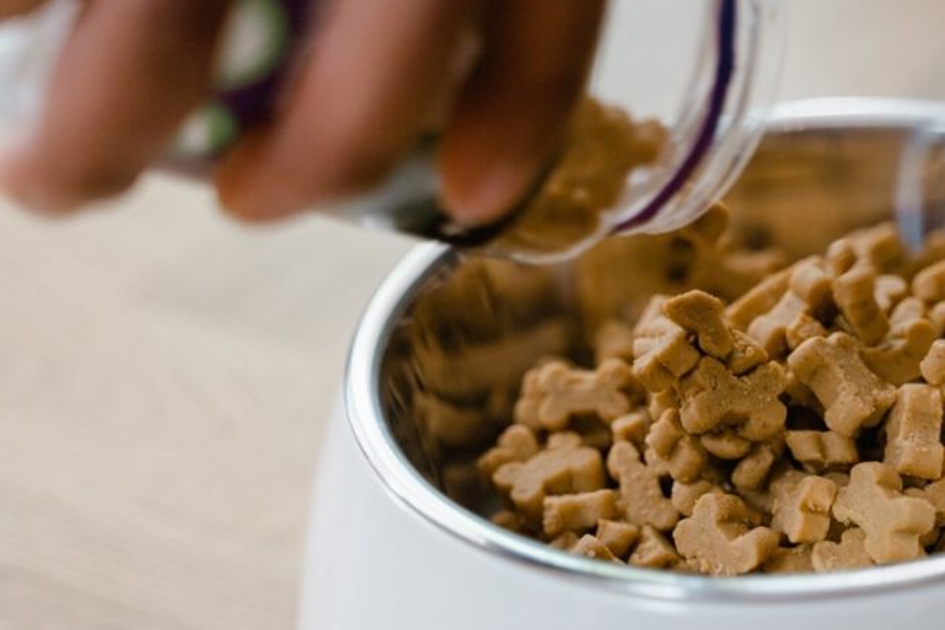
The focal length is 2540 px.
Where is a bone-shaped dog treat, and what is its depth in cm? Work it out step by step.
Pixel: (572, 394)
Edges: (516, 402), (629, 385)
Apparent size = √((629 - 516)² + (402 - 385)²) = 114 px
True size ≈ 1.9 cm
Distance = focal length × true size / apparent size = 2540 × 1.9 / 114 = 42.3 cm
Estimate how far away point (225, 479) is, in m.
0.487
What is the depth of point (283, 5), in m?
0.307
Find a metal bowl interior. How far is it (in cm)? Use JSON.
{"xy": [815, 203], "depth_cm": 47.1}
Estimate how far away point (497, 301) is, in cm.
44.9
